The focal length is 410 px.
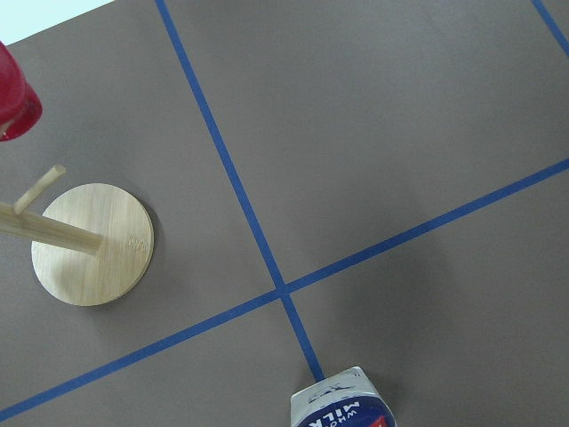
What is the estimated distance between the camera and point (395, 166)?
0.444 meters

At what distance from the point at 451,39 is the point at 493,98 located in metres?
0.084

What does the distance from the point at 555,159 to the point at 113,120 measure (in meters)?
0.484

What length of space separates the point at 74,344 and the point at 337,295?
0.896 ft

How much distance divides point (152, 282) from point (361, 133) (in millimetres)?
273

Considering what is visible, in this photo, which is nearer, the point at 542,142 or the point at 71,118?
the point at 542,142

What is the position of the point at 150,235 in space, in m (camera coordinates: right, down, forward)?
(-0.139, 0.020, 0.429)

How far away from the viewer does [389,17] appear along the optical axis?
0.478 meters

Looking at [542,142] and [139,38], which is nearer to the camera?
[542,142]

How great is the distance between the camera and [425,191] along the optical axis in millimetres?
437

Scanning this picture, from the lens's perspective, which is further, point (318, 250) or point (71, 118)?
point (71, 118)

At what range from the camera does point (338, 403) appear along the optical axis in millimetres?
291

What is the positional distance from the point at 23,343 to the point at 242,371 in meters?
0.228

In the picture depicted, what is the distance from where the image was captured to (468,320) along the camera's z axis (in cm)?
40.9

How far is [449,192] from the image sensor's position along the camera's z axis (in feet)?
1.428

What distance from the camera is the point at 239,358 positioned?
412mm

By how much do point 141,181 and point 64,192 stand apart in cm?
8.1

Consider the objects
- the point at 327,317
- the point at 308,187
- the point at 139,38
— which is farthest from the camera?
the point at 139,38

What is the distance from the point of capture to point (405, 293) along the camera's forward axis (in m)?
0.417

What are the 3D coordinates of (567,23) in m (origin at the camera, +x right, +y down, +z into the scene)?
(0.322, -0.219, 0.467)

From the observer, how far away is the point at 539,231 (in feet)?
1.388

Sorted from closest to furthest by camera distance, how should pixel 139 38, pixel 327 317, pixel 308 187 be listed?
pixel 327 317 < pixel 308 187 < pixel 139 38

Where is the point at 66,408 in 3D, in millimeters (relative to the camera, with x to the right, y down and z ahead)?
(-218, 192, 410)
